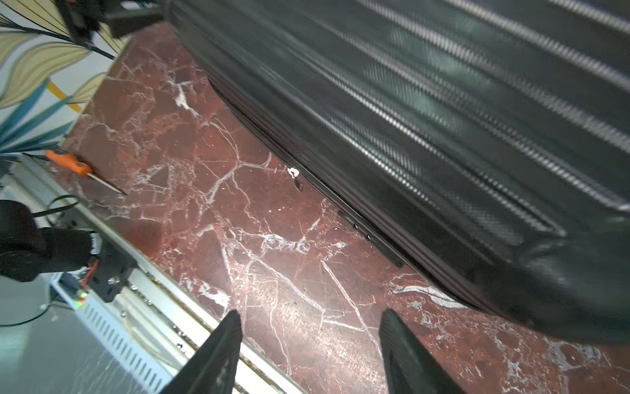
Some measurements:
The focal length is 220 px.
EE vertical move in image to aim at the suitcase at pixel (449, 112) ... up
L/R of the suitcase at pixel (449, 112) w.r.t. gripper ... right
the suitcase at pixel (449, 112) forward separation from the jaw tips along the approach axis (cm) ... 3.7
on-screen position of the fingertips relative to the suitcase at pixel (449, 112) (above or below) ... below
